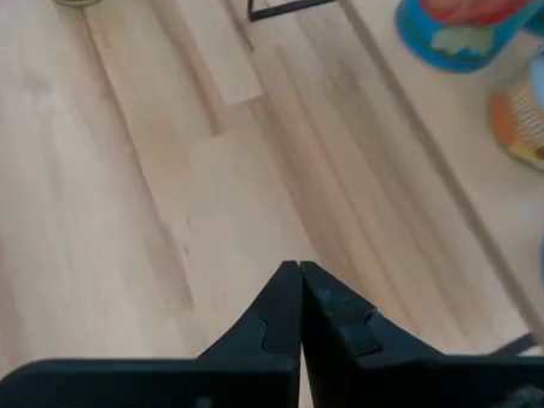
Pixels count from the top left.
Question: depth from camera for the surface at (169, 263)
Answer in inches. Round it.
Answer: 13

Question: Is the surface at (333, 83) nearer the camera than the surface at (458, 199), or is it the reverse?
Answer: surface at (458, 199)

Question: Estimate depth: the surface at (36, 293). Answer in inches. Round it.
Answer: 12

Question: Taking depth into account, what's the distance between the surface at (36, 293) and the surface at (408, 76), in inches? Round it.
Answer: 12

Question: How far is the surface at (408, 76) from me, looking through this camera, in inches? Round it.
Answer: 9

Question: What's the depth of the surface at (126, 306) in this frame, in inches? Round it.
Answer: 12

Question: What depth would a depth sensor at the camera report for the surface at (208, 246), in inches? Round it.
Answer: 13

